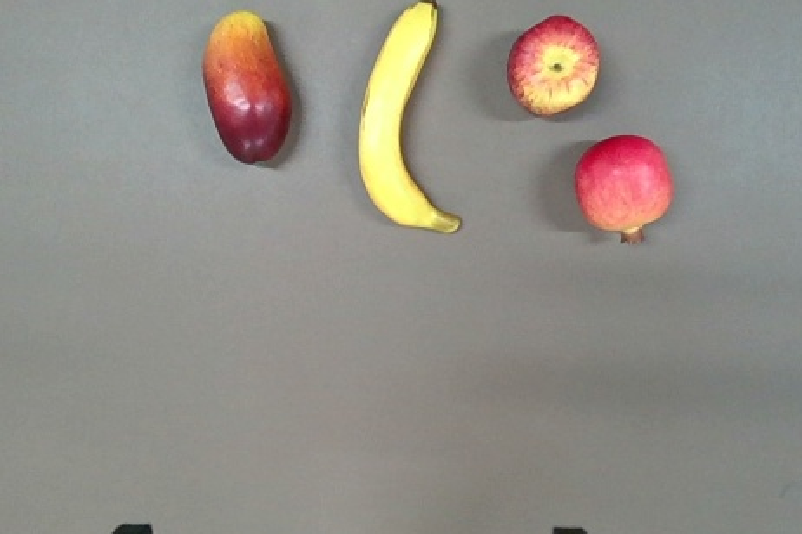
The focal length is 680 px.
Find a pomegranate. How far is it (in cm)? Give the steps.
Position in the image: (622, 175)
Edge pixels: (600, 227), (647, 138)
Size in the image = √((647 - 600)² + (227 - 138)²) = 101 px
True size ≈ 7.7 cm
Distance = focal length · true size / size in the image = 680 · 7.7 / 101 = 51.8 cm
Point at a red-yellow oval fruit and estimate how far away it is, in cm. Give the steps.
Position in the image: (243, 77)
Edge pixels: (222, 17), (269, 159)
Size in the image = √((269 - 222)² + (159 - 17)²) = 150 px
True size ≈ 11.7 cm
Distance = focal length · true size / size in the image = 680 · 11.7 / 150 = 53.0 cm
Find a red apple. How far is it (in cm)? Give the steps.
Position in the image: (552, 58)
Edge pixels: (509, 87), (596, 44)
Size in the image = √((596 - 509)² + (87 - 44)²) = 97 px
True size ≈ 7.1 cm
Distance = focal length · true size / size in the image = 680 · 7.1 / 97 = 49.8 cm
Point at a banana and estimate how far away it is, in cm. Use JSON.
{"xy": [394, 193], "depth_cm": 56.6}
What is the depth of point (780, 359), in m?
0.605
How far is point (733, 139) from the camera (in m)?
0.572
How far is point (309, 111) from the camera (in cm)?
59.1
